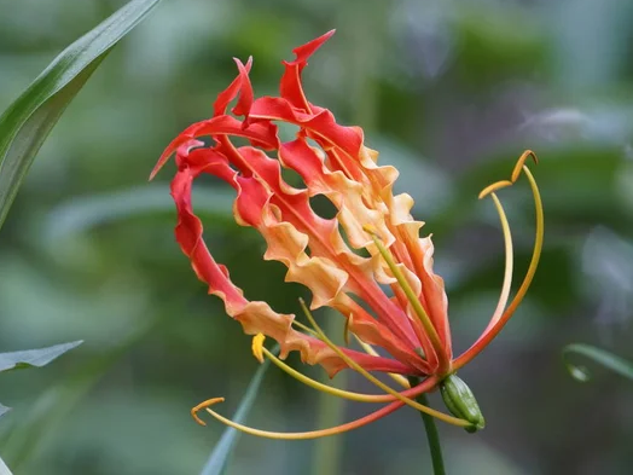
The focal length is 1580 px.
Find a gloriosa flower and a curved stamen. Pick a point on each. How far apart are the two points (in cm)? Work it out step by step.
Gloriosa flower: pixel (332, 248), depth ≈ 29.5 cm
Curved stamen: pixel (530, 268), depth ≈ 28.8 cm
Difference in the image plane ≈ 3.6 cm
Depth difference = 29.5 − 28.8 = 0.7 cm
Distance = √(difference in the image plane² + depth difference²) = √(3.6² + 0.7²) = 3.7 cm
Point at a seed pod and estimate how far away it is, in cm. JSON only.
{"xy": [462, 403], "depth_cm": 28.0}
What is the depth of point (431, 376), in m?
0.289
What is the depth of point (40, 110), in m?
0.256
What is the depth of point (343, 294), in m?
0.293
